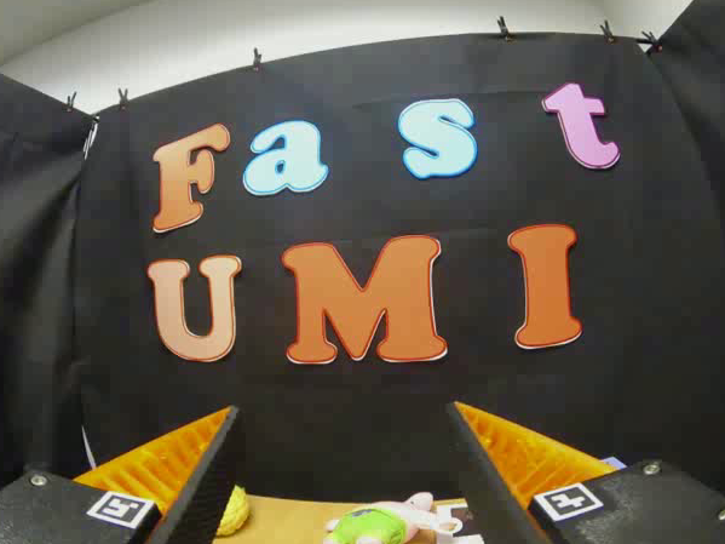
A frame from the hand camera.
Question: depth check: the spot at pixel (269, 350) vs the small plush toy @ (383, 526), which is farther
Answer: the spot at pixel (269, 350)

Question: Please report the distance between the lens and the spot at pixel (222, 90). Report lengths in millimetres.
Answer: 1105 millimetres

Question: Say whether the spot at pixel (414, 248) is located less than 2000 millimetres from the camera that shot this. (Y/N)
Answer: Y

